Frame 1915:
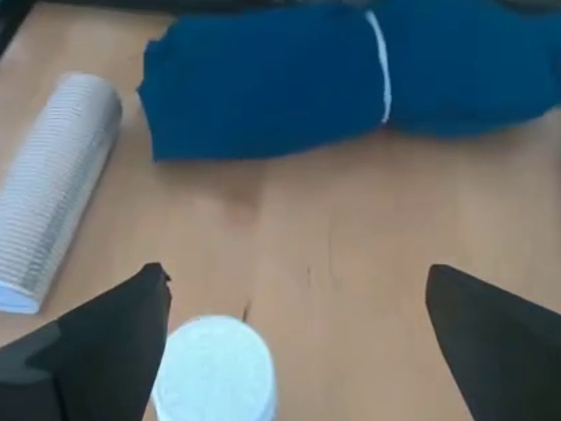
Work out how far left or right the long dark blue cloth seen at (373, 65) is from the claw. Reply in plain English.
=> The left/right gap between the gripper fingers and the long dark blue cloth seen at (373, 65) measures 66 mm right.
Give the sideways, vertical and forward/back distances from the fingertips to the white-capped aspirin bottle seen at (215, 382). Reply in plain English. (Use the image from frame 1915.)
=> Using the gripper's own axes, the move from the fingertips to the white-capped aspirin bottle seen at (215, 382) is 27 mm left, 51 mm down and 25 mm forward.
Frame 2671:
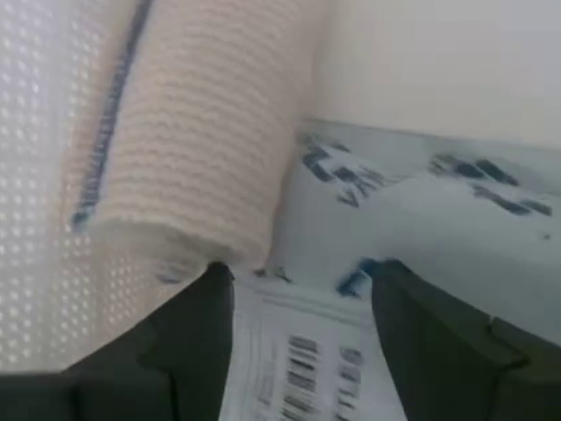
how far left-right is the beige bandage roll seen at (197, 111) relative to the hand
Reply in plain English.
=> The lateral shift required before the jaws line up with the beige bandage roll seen at (197, 111) is 28 mm left.
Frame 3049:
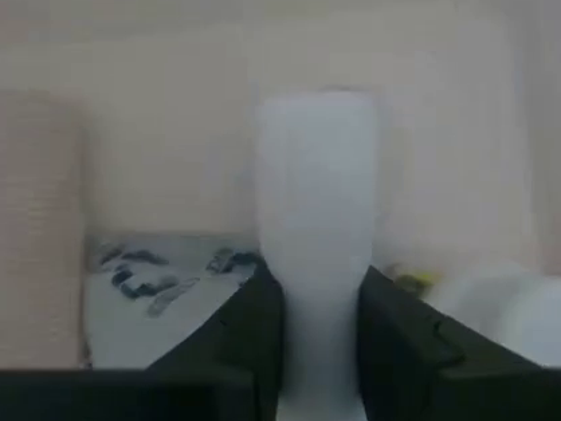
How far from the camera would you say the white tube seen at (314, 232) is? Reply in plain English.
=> Measured from the camera, the white tube seen at (314, 232) is 88 mm away.
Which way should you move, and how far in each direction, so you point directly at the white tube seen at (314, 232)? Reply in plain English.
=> Aiming the tool tip at the white tube seen at (314, 232) without moving forward requires 0 mm right and 22 mm up.
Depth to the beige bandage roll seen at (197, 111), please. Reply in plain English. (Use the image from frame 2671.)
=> The z-distance from the camera to the beige bandage roll seen at (197, 111) is 114 mm.
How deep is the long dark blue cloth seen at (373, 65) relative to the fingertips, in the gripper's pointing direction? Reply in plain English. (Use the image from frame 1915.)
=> The forward distance from the fingertips along the gripper's axis to the long dark blue cloth seen at (373, 65) is 221 mm.
